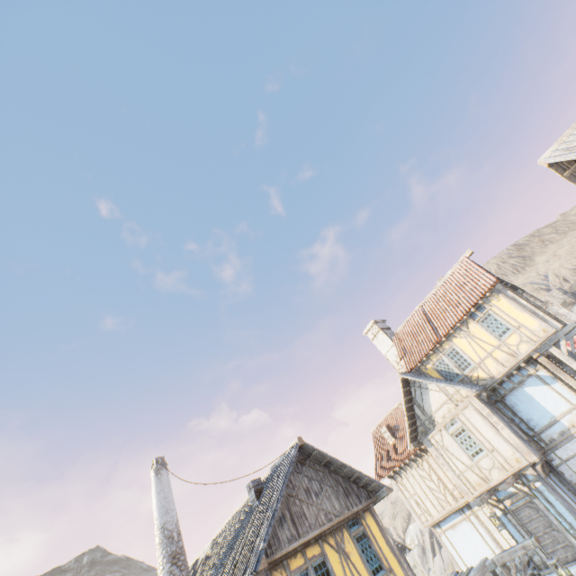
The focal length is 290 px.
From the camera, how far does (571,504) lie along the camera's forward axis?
11.2 m

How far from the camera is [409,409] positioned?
53.0ft

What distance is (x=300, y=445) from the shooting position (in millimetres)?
12000

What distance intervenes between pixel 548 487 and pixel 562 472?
109 centimetres

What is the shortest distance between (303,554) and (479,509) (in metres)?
11.0

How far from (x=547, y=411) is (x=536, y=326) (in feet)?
12.3

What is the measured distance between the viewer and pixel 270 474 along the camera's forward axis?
1267cm

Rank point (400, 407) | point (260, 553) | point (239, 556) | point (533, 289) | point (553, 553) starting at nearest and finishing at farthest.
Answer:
1. point (260, 553)
2. point (239, 556)
3. point (553, 553)
4. point (400, 407)
5. point (533, 289)

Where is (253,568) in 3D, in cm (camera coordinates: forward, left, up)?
(794, 96, -773)

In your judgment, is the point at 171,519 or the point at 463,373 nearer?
the point at 171,519

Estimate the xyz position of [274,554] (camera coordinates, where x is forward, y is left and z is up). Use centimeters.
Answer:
(892, 43, -827)

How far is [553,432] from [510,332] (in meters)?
4.40

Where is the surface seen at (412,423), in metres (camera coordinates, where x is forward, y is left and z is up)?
(16.05, -6.95, -7.55)

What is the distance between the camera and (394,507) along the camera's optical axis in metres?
70.6

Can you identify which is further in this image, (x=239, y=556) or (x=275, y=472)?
(x=275, y=472)

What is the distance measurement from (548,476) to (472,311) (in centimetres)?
738

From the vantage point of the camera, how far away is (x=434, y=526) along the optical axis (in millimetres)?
16609

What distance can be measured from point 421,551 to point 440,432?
142 ft

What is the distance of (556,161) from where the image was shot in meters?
8.64

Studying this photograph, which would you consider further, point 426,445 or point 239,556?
point 426,445

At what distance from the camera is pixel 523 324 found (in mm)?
13211

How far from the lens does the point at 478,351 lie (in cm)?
1443

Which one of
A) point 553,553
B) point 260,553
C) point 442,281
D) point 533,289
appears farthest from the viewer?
point 533,289
